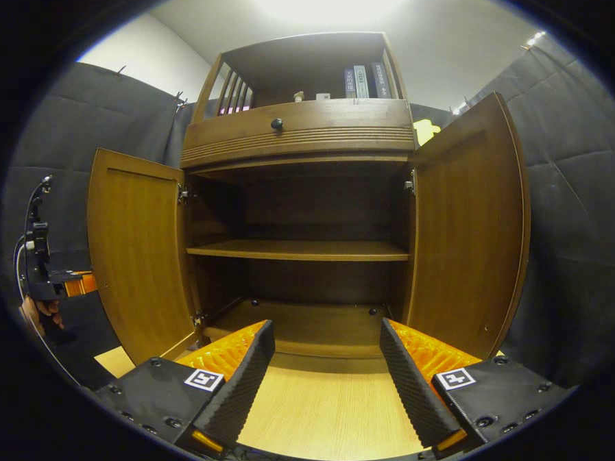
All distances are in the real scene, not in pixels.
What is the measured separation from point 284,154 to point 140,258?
405 mm

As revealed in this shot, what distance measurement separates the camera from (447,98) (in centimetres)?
113.2

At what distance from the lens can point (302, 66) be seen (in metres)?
0.65

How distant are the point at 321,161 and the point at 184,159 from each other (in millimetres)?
352

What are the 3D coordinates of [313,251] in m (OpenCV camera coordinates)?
(0.013, 0.052, 0.486)

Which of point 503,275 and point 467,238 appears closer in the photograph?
point 503,275

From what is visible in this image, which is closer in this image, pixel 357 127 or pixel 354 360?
pixel 357 127

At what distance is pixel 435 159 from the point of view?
28.7 cm

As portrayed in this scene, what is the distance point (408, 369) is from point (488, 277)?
162mm

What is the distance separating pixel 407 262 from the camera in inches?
17.39

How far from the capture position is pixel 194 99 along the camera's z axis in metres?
1.13

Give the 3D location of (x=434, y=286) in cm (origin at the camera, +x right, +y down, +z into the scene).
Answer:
(20.3, 10.4, 30.5)

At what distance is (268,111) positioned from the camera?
44.4 cm

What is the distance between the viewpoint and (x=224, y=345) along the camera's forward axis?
105mm

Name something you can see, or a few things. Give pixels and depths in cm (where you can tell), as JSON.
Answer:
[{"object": "cabinet", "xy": [297, 140], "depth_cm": 42.8}, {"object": "table", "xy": [326, 411]}, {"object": "knob", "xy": [277, 123], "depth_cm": 42.1}]

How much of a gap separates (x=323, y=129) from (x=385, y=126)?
131 millimetres

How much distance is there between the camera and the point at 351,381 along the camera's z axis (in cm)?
45.1

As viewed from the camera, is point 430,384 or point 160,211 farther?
point 160,211
